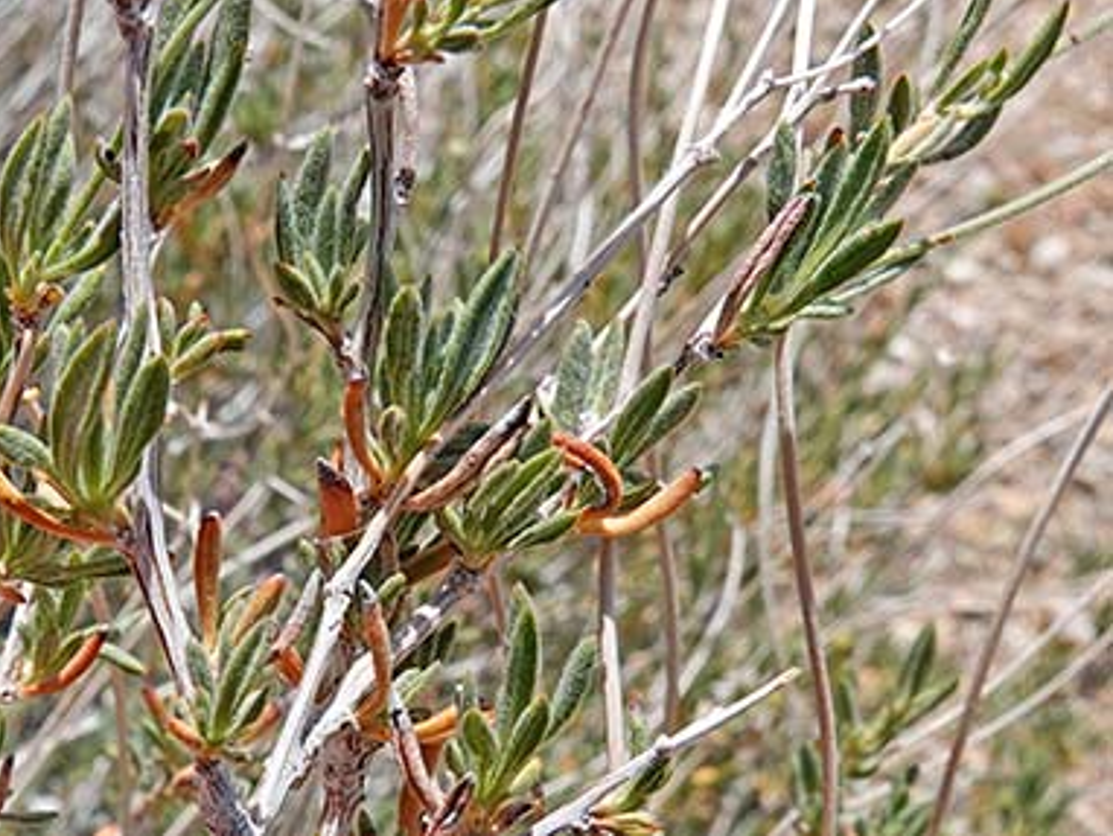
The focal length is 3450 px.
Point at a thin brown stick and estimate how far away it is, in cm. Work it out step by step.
Location: (651, 755)
Edges: (531, 834), (796, 671)
Span in the image = √((796 - 531)² + (834 - 671)²) = 311 px
Physical span ≈ 4.0 cm
Distance from the camera = focal length × physical span / span in the image = 3450 × 4.0 / 311 = 44.4 cm
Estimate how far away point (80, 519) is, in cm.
43.5
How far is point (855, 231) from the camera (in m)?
0.474
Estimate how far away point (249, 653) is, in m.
0.436
